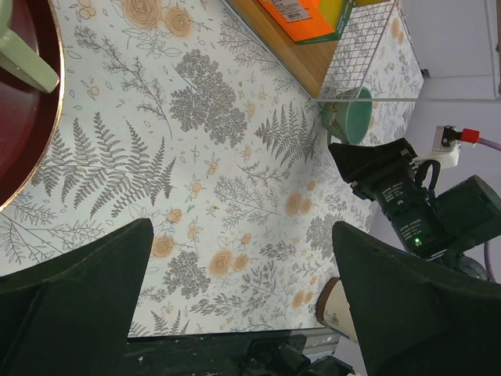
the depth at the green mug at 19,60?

Close to 18.3 cm.

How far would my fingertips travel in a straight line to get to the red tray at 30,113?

Distance is 20.9 cm.

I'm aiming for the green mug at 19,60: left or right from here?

Easy: left.

